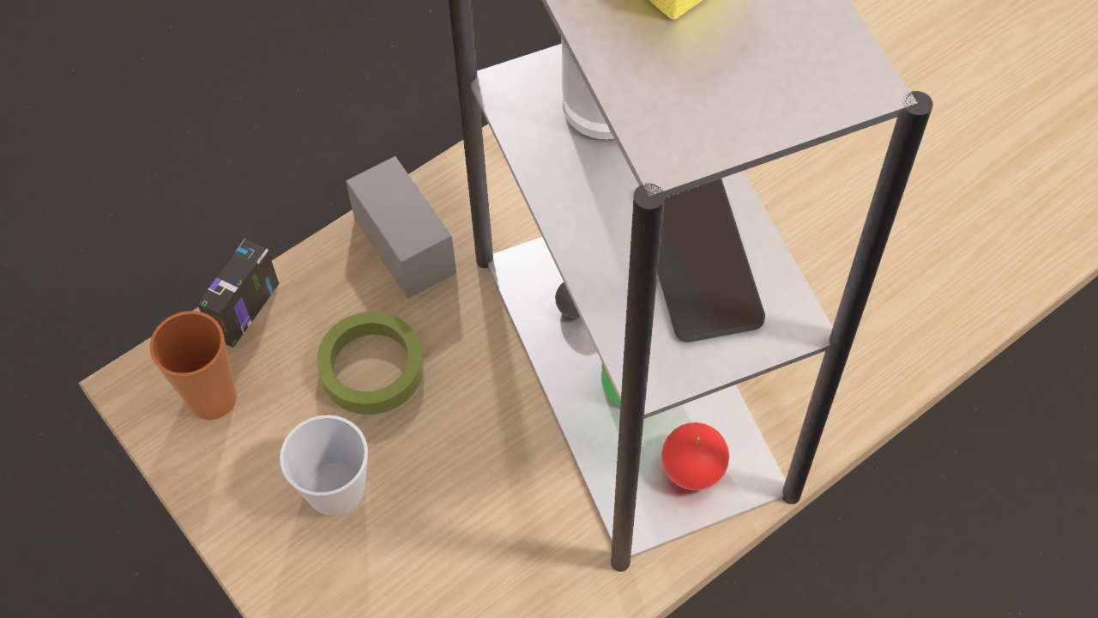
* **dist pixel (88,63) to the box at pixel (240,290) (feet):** 4
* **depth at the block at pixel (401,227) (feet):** 5
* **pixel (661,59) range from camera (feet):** 3
